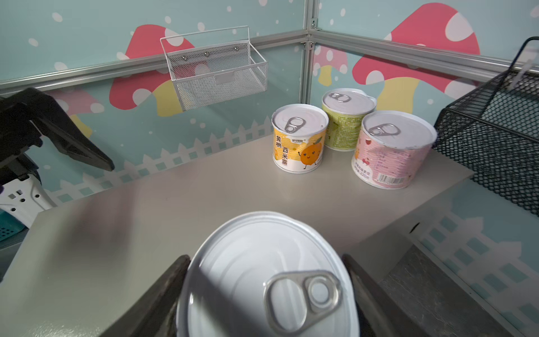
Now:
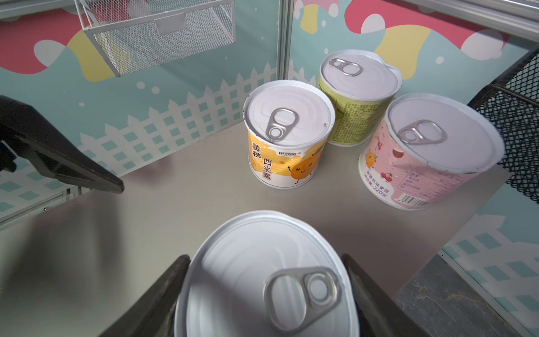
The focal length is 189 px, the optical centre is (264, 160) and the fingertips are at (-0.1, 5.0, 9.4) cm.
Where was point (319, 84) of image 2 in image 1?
[321, 107]
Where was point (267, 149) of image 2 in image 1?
[285, 138]
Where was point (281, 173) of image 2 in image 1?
[294, 158]
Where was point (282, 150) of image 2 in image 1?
[294, 137]
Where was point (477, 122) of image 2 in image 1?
[422, 124]
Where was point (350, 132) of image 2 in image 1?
[344, 139]
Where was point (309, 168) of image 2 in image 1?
[313, 156]
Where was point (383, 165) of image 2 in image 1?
[363, 153]
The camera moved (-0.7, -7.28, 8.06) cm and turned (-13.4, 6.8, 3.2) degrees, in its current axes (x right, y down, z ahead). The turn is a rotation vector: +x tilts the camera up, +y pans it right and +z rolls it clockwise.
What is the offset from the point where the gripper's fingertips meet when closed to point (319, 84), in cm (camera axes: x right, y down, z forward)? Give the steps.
In image 1: (321, 107)
Lens distortion: small
With the camera's turn undone = (321, 107) rotated by (13.4, -6.8, -3.2) degrees = (297, 55)
Parallax in y = 55 − 84 = -29 px
Pixels from centre = 55 − 160 = -105 px
Depth = (focal length × move down − pixels from centre × move ahead) / parallax = (189 × (-7.28) − (-105) × 8.06) / (-29) = (-1375.92 − (-846.3)) / (-29) = -529.62 / (-29) = 18.3 cm
Right of the camera ≈ 5.3 cm
Down from the camera ≈ -7.0 cm
Offset = (right, down, depth) − fingertips = (5.3, -7.0, 18.3) − (-0.1, 5.0, 9.4) = (5.4, -12.0, 8.9) cm
Is that point where the fingertips would close? no
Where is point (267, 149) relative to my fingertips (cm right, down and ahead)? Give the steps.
In image 1: (285, 138)
Lens distortion: small
With the camera's turn undone = (285, 138) rotated by (13.4, -6.8, -3.2) degrees = (260, 91)
Parallax in y = 91 − 149 = -58 px
Pixels from centre = 91 − 160 = -69 px
Depth = (focal length × move down − pixels from centre × move ahead) / parallax = (189 × (-7.28) − (-69) × 8.06) / (-58) = (-1375.92 − (-556.14)) / (-58) = -819.78 / (-58) = 14.1 cm
Right of the camera = (x − centre x) × depth / focal length = (267 − 264) × 14.1 / 189 = 0.2 cm
Down from the camera = (y − centre y) × depth / focal length = (149 − 160) × 14.1 / 189 = -0.8 cm
Offset = (right, down, depth) − fingertips = (0.2, -0.8, 14.1) − (-0.1, 5.0, 9.4) = (0.3, -5.8, 4.7) cm
Is that point where the fingertips would close? no
